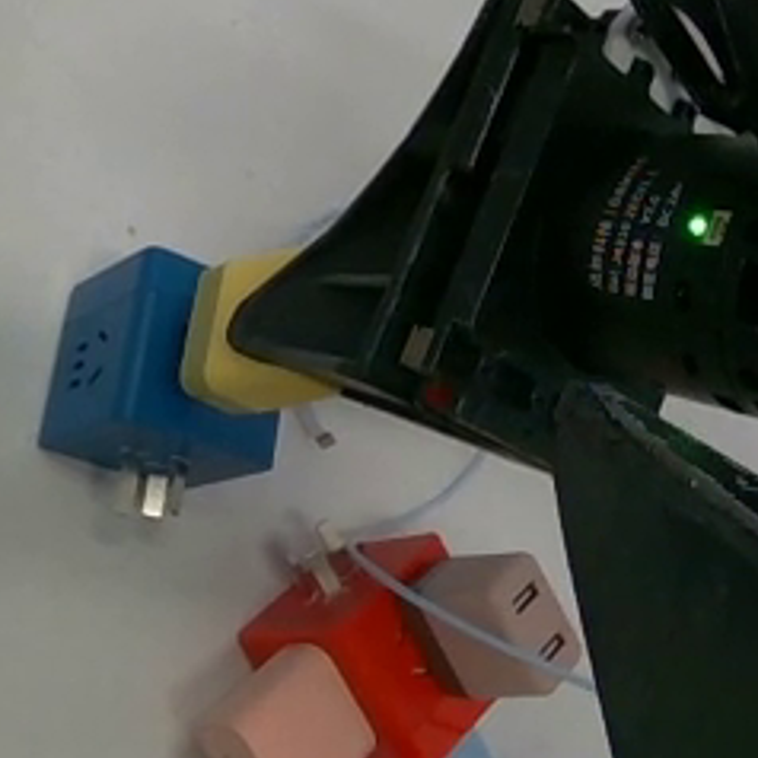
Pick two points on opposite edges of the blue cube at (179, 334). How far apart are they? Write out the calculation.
True size ≈ 6.8 cm
Edge pixels: (150, 470), (195, 262)
Apparent size = √((195 - 150)² + (470 - 262)²) = 213 px
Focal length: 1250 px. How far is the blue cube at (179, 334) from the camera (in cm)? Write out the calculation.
Depth = focal length × true size / apparent size = 1250 × 6.8 / 213 = 39.9 cm
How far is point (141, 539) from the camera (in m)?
0.432
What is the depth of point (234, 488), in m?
0.458
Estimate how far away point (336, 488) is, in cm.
48.4
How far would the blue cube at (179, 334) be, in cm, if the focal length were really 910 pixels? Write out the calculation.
Depth = focal length × true size / apparent size = 910 × 6.8 / 213 = 29.1 cm
